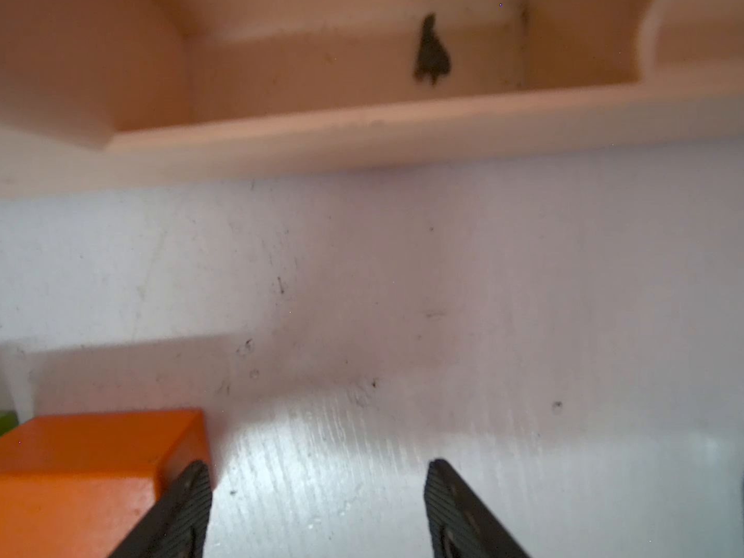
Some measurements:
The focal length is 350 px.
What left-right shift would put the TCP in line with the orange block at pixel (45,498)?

7.3 cm to the left.

